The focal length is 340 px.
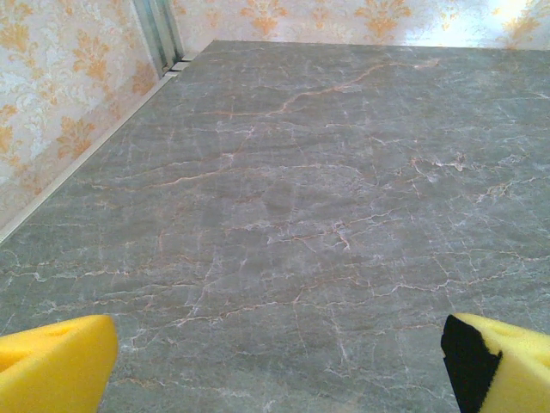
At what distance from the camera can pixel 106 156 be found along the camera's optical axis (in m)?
0.298

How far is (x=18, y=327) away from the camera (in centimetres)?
18.9

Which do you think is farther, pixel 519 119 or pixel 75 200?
pixel 519 119

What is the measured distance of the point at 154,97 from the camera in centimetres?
36.5

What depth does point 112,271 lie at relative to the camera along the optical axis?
0.210m

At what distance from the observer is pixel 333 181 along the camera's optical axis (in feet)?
0.813

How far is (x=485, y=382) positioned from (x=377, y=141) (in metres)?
0.224

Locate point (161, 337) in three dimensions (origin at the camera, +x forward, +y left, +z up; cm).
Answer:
(17.7, 5.7, -6.9)

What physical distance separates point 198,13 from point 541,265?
463 millimetres

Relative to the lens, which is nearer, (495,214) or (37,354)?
(37,354)

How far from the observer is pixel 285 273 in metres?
0.198

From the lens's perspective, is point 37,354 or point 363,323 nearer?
point 37,354

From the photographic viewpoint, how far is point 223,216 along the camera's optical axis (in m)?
0.234

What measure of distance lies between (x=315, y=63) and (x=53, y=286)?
1.102 ft

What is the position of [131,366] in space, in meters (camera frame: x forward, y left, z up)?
(0.169, 0.070, -0.080)

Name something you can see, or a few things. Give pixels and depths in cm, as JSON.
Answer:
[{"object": "grey worktop", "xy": [326, 190], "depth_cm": 24.2}, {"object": "orange-patterned wall", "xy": [60, 77], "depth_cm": 34.4}, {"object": "metal post", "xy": [159, 35], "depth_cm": 45.5}]

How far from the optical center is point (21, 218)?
0.254 m

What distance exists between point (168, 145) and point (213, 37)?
24.6cm
